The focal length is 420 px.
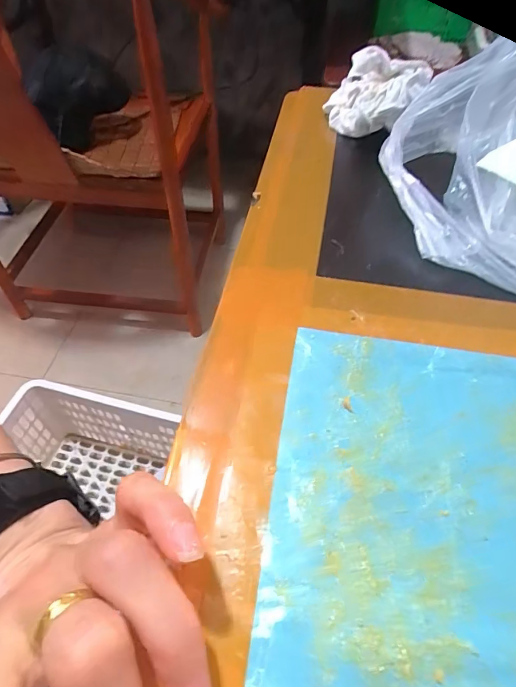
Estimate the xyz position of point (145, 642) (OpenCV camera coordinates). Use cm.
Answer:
(-3.1, 8.3, 11.7)

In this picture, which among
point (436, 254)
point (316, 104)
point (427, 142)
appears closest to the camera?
point (436, 254)

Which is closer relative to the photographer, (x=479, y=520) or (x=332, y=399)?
(x=479, y=520)

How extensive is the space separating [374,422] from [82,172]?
0.888 metres

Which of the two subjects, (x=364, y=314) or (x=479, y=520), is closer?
(x=479, y=520)

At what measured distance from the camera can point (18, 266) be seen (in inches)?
71.62

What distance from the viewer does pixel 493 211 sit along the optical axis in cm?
25.5

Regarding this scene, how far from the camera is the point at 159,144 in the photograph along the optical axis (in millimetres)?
964

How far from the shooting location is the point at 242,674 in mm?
135

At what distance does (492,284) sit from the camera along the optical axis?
0.243 metres

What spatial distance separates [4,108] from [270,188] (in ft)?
2.305

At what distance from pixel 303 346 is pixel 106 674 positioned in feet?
0.498

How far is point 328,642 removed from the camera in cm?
14.0

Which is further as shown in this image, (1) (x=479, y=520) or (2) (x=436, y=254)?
(2) (x=436, y=254)

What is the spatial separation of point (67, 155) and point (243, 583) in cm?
89.8

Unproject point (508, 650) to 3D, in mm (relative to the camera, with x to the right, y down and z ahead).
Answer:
(84, 103, 141)

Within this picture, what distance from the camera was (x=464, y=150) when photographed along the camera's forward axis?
27.5 cm

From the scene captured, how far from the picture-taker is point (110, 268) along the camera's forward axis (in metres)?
1.766

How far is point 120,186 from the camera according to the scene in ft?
2.967

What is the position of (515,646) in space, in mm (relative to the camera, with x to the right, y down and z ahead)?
(87, 102, 142)

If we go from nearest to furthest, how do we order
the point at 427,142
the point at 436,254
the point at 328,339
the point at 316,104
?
the point at 328,339
the point at 436,254
the point at 427,142
the point at 316,104

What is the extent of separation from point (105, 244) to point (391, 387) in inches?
65.58

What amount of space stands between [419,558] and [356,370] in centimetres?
8.6
